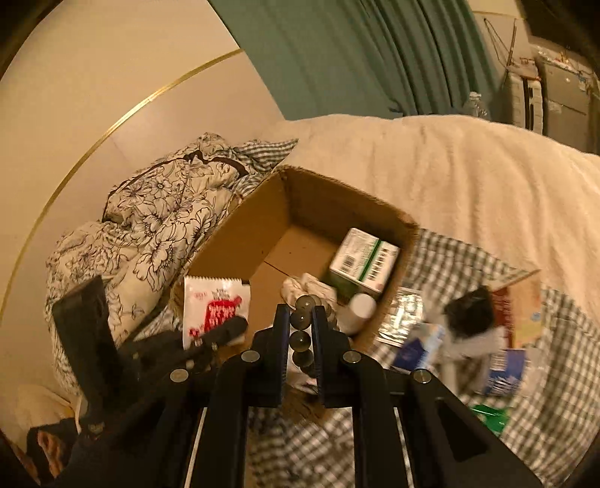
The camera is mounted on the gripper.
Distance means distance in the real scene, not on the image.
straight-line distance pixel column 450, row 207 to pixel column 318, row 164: 38.7 cm
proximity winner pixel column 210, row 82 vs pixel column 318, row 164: Pixel column 318, row 164
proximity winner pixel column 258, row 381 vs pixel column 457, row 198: Pixel column 258, row 381
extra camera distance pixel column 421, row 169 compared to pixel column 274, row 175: 10.8 cm
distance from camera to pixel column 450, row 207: 36.5 cm
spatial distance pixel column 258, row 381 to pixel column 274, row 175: 30.6 cm
